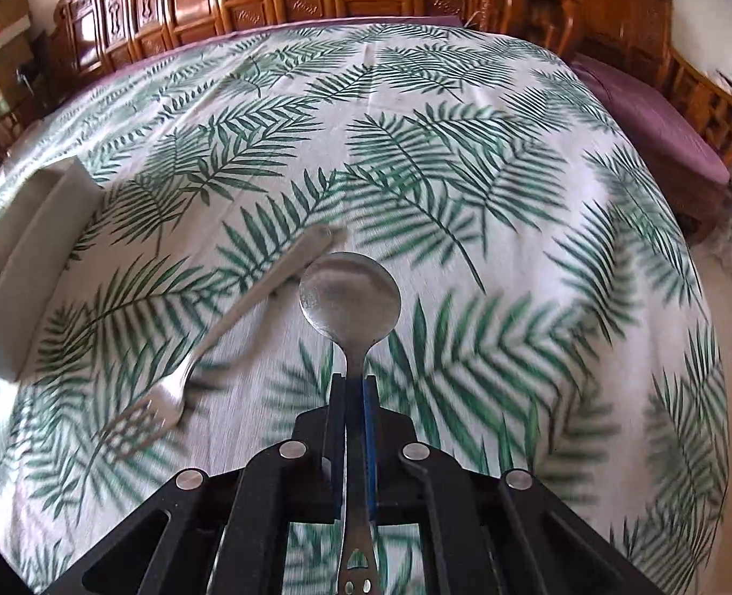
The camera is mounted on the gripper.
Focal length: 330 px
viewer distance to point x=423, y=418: 0.139 m
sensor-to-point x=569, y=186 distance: 0.211 m
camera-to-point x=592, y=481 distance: 0.116 m
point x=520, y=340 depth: 0.155 m
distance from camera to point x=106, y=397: 0.144 m
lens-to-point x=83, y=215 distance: 0.211 m
